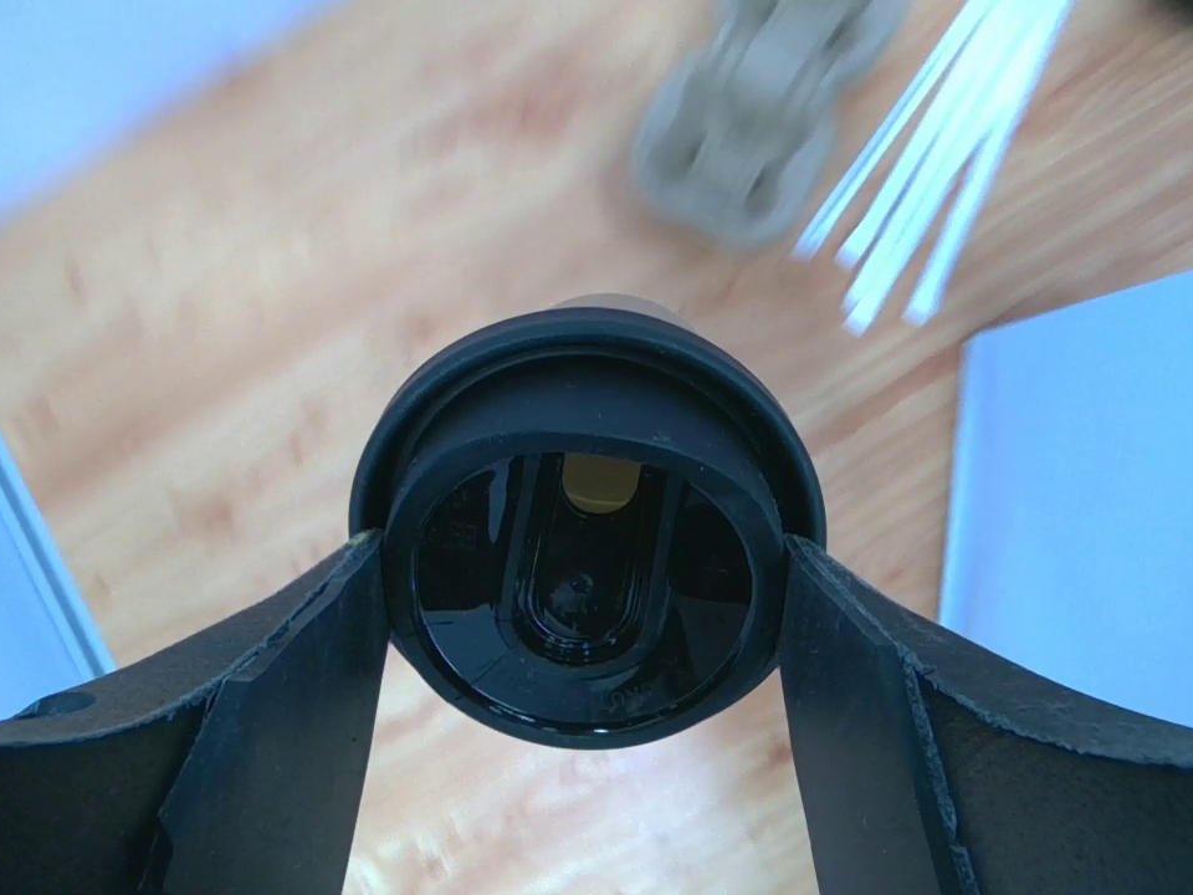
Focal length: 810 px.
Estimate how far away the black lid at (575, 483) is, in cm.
14.4
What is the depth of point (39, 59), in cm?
48.2
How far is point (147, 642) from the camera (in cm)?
53.8
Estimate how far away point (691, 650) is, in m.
0.141
